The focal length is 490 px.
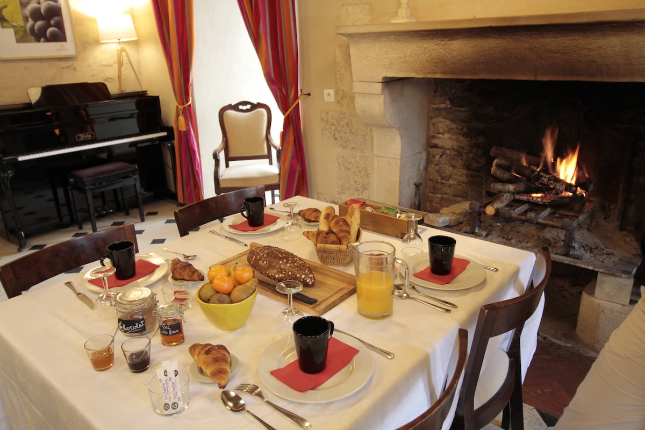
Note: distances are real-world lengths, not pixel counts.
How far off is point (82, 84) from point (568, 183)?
12.2 feet

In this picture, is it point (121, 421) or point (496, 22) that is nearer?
point (121, 421)

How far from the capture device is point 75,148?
12.3ft

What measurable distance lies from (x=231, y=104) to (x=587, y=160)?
276 cm

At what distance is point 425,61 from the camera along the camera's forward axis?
2.62m

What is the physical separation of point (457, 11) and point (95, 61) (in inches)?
128

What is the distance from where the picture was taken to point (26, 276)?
1479 mm

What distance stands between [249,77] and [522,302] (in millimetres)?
3934

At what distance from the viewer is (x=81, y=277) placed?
4.81ft

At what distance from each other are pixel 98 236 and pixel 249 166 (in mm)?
2277

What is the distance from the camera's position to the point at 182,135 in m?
4.25

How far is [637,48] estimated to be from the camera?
6.58ft

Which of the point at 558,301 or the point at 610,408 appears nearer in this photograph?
the point at 610,408

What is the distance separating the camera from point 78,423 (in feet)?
3.09

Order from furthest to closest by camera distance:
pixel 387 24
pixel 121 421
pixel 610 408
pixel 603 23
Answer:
pixel 387 24 > pixel 603 23 > pixel 610 408 > pixel 121 421

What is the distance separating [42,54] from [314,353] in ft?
13.4

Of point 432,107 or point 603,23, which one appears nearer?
point 603,23

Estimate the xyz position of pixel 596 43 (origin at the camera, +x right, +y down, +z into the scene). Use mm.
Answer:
(1172, -733, 2084)

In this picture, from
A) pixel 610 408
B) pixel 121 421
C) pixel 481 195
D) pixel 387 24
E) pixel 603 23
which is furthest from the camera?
pixel 481 195

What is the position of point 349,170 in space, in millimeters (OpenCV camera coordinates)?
(189, -316, 3473)

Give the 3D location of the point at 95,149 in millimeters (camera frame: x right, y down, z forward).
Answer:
(-1848, -531, 3971)

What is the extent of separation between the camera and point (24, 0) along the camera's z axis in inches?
151

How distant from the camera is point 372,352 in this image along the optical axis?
1.08m
